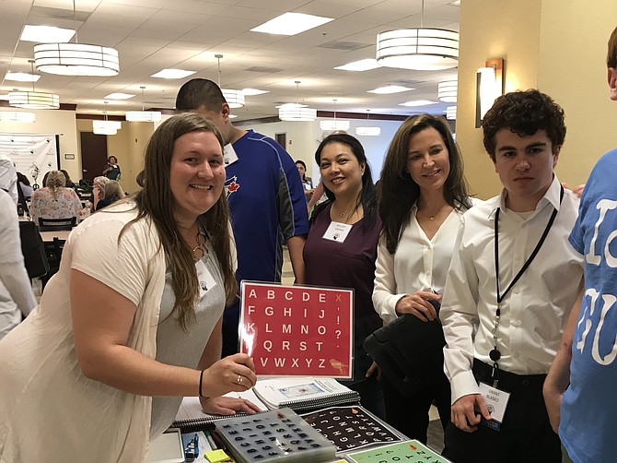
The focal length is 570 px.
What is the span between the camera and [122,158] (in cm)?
2325

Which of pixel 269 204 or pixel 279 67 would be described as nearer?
pixel 269 204

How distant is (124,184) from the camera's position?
23375 mm

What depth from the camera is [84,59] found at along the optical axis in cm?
600

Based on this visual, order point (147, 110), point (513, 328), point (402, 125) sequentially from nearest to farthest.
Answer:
1. point (513, 328)
2. point (402, 125)
3. point (147, 110)

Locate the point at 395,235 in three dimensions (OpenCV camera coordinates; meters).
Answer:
(0.35, 0.02, 2.28)

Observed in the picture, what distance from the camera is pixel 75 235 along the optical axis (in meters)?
1.33

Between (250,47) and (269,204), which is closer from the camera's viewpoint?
(269,204)

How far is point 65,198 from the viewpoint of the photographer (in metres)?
7.17

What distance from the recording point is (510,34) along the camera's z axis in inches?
163

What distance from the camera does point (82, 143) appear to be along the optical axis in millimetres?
22594

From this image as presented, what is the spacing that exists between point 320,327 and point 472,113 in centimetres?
340

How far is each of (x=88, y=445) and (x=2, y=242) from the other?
136 cm

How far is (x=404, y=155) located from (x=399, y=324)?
68 centimetres

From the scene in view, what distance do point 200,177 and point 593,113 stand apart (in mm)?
3419

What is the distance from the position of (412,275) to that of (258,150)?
0.96m

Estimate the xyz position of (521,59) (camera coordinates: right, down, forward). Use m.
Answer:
(1.52, -1.23, 4.06)

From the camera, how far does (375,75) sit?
38.0 feet

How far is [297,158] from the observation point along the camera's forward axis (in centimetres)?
2006

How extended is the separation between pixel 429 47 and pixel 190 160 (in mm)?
4302

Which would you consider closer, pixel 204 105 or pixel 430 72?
pixel 204 105

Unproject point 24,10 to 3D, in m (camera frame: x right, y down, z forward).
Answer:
(-3.41, -2.65, 6.82)

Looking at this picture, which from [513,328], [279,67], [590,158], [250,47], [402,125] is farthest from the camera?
[279,67]
